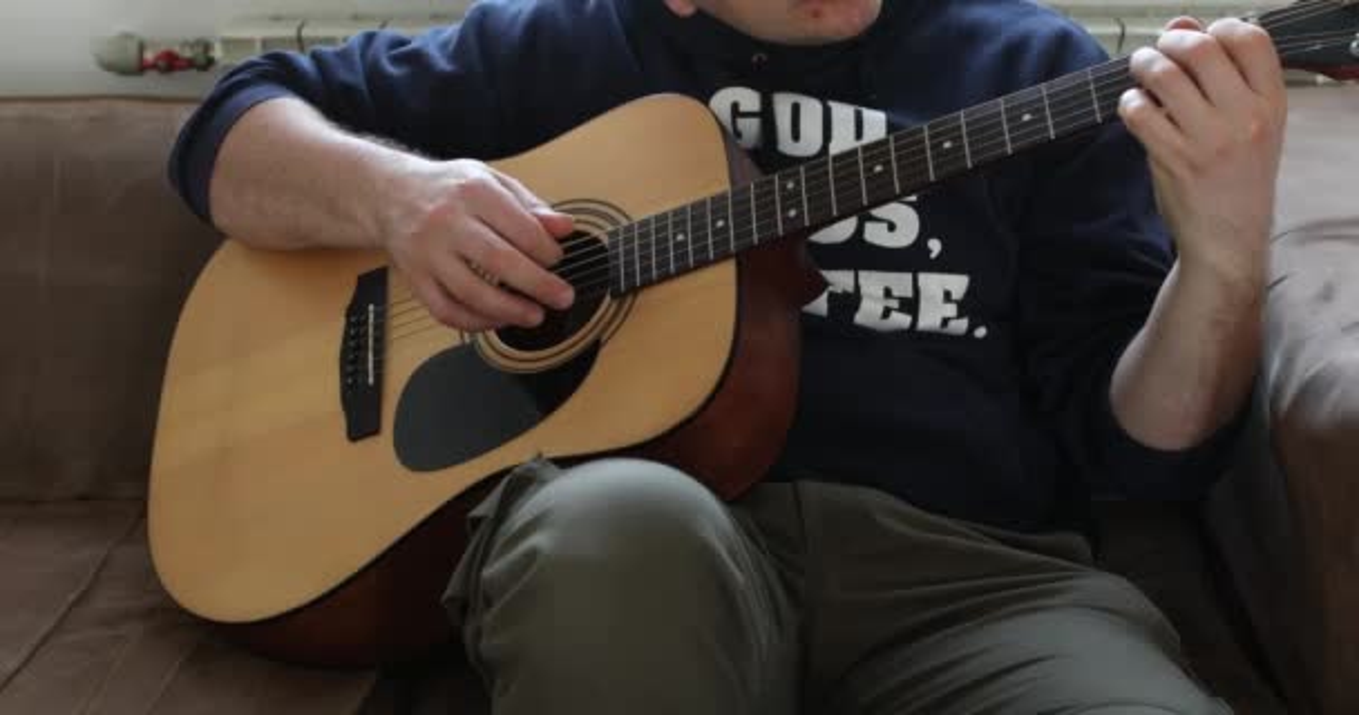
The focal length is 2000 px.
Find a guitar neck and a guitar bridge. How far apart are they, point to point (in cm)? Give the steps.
Guitar neck: at (863, 175), depth ~ 141.5 cm
Guitar bridge: at (363, 356), depth ~ 155.3 cm
Difference across the image ~ 39.7 cm
Depth difference = 155.3 - 141.5 = 13.8 cm
Distance = sqrt(difference across the image**2 + depth difference**2) = sqrt(39.7**2 + 13.8**2) = 42.0 cm
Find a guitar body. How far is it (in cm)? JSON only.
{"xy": [436, 452], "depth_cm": 146.7}
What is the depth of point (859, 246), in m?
1.526
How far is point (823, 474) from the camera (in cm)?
152.2
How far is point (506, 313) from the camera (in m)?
1.477
